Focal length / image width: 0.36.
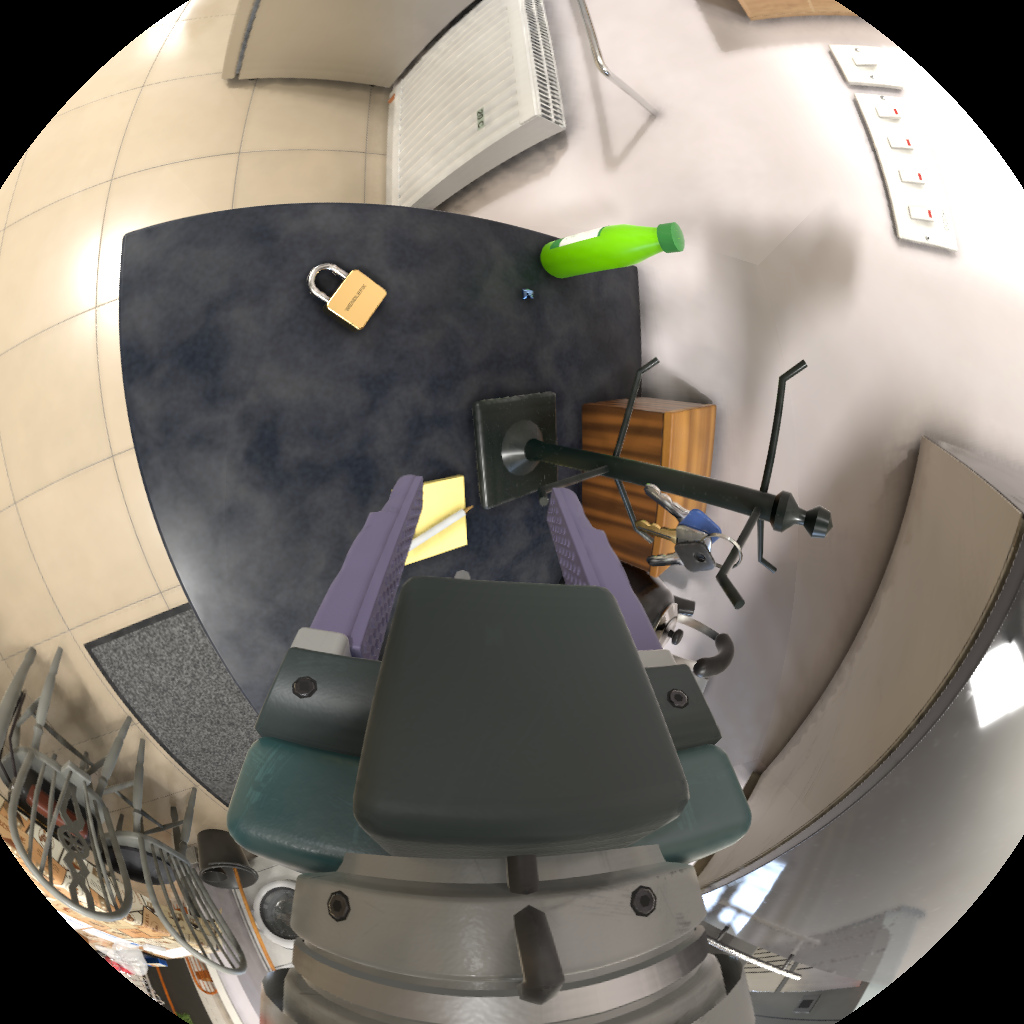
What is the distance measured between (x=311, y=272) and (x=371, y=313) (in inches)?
2.33

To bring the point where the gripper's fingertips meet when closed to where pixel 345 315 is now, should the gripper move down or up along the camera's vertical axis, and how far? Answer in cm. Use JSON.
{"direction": "up", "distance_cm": 13.8}

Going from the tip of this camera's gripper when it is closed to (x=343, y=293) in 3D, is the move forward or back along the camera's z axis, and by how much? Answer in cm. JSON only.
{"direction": "forward", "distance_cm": 4.7}

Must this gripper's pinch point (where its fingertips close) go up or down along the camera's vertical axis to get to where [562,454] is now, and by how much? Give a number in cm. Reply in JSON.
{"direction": "up", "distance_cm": 4.6}

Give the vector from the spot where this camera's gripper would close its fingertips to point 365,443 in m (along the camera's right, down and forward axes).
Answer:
(-0.108, -0.049, 0.111)

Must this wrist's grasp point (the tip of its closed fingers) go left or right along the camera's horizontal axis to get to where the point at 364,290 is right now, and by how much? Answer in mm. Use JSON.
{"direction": "left", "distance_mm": 100}

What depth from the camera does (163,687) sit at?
2.513 feet

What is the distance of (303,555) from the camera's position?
26.5 cm

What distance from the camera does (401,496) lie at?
0.139 metres

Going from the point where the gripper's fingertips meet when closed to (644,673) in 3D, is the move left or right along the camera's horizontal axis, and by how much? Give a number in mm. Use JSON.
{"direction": "right", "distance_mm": 27}

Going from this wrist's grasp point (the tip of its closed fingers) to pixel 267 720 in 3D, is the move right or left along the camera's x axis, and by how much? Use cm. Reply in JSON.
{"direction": "left", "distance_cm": 2.7}

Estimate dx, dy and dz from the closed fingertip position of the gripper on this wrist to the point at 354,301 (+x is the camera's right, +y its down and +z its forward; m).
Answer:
(-0.106, -0.150, 0.055)

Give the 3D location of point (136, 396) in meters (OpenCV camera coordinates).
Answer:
(-0.257, -0.079, 0.145)

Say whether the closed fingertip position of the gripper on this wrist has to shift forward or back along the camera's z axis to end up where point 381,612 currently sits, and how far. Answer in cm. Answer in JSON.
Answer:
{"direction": "back", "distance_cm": 7.6}

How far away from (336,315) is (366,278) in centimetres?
3.8

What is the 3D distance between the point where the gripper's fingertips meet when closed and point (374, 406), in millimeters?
167

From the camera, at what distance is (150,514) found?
70.5cm

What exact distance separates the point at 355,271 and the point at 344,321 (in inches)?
1.62

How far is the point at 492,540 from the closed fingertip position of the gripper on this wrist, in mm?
237

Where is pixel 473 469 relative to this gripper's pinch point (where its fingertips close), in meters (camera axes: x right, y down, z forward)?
(-0.026, -0.036, 0.191)
